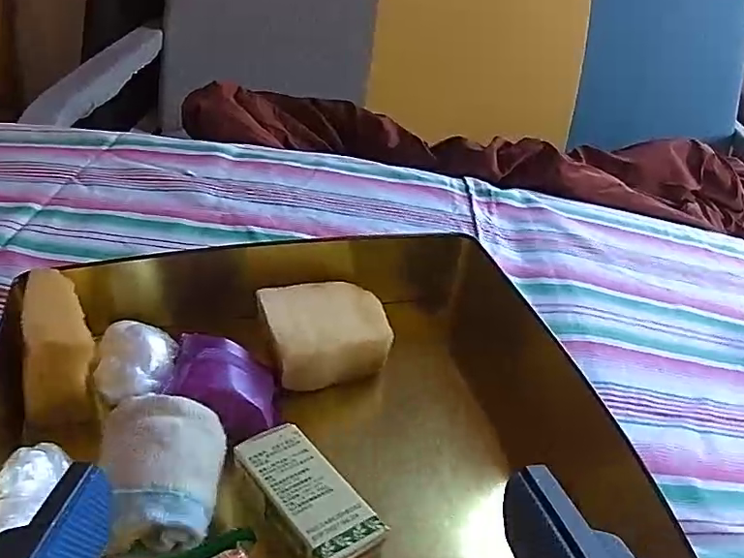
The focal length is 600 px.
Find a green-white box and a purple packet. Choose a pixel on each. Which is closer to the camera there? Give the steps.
Green-white box: at (310, 506), depth ≈ 22.6 cm
Purple packet: at (218, 385), depth ≈ 27.7 cm
Comparison: 22.6 < 27.7
Closer: green-white box
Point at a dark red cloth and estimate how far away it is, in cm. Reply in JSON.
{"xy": [504, 157], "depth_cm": 56.3}
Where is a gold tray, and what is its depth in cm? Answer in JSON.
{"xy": [455, 462], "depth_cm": 28.9}
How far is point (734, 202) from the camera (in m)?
0.685
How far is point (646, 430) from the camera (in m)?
0.308
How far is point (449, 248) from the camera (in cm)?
36.1
